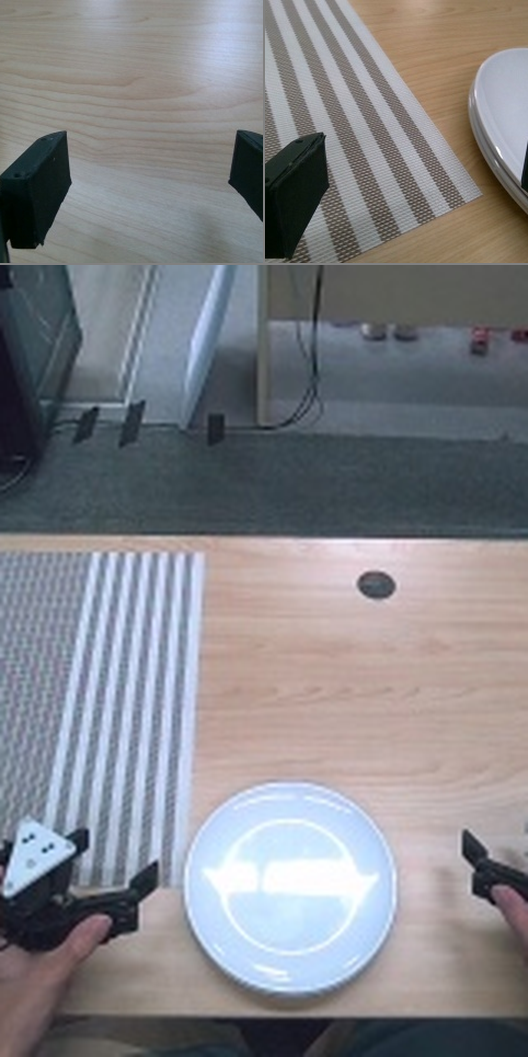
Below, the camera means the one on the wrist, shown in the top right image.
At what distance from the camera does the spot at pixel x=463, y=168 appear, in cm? 16.2 centimeters
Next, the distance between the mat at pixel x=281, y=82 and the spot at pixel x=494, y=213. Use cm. 17.4 centimeters
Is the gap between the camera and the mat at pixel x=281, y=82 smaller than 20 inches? yes
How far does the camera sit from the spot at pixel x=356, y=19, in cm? 25.7 centimeters
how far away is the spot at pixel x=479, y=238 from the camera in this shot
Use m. 0.135 meters
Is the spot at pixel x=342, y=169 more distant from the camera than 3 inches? yes
